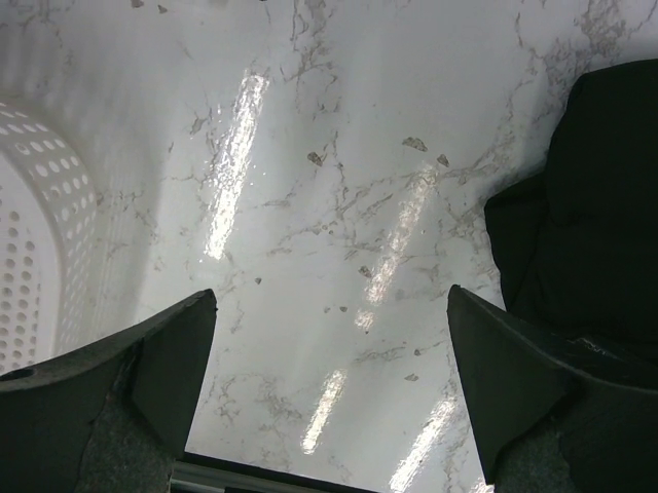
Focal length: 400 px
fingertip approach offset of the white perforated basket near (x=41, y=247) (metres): 0.030
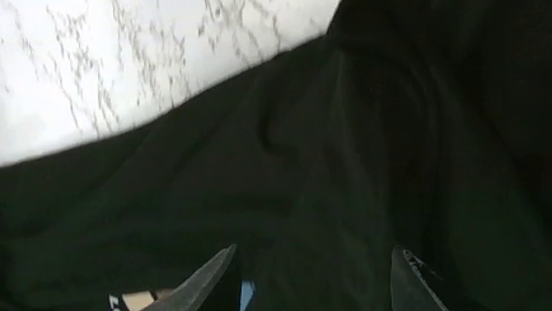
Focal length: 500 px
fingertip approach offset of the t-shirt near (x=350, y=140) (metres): 0.060
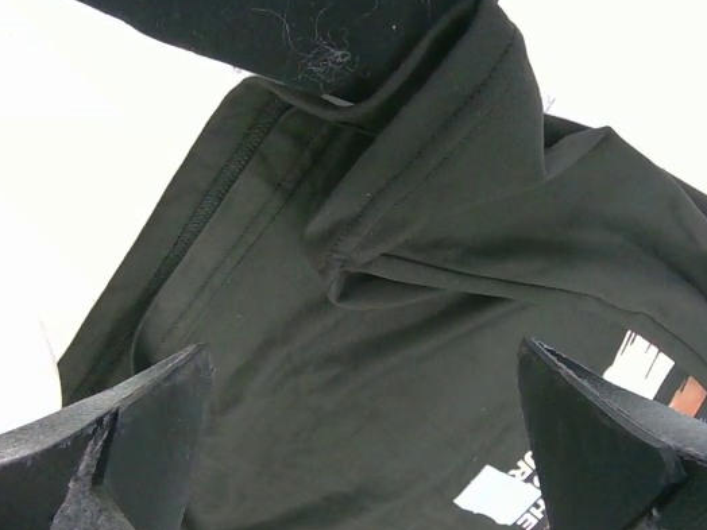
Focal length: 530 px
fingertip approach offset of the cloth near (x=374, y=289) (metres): 0.060
